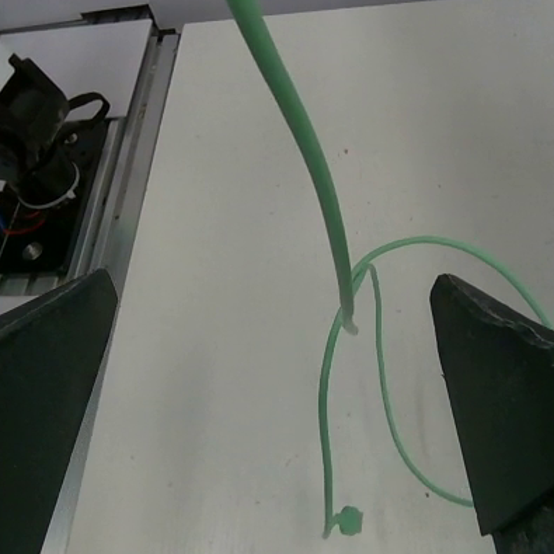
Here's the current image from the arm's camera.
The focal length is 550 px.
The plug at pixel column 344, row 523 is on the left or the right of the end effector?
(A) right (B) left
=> A
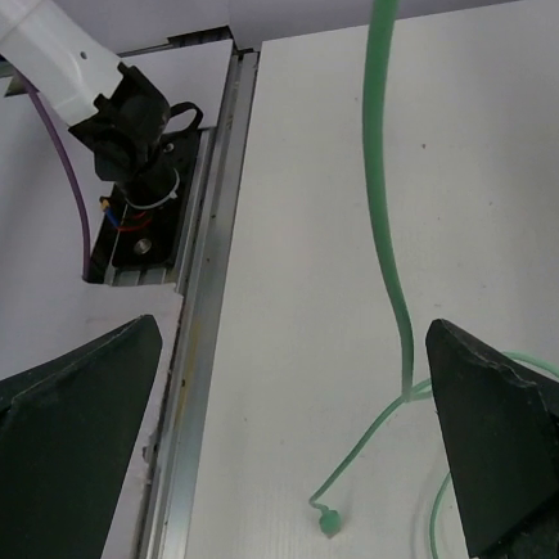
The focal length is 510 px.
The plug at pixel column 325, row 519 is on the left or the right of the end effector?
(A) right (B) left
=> A
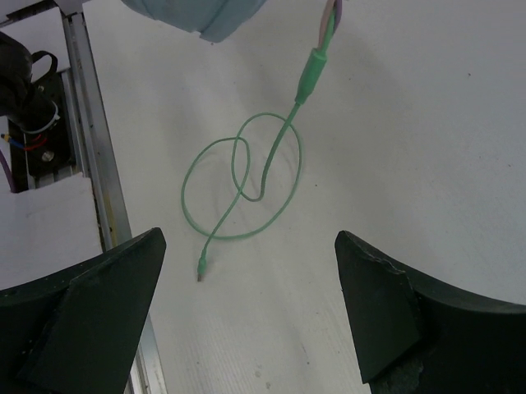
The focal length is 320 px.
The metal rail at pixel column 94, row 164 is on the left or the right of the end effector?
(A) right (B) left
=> B
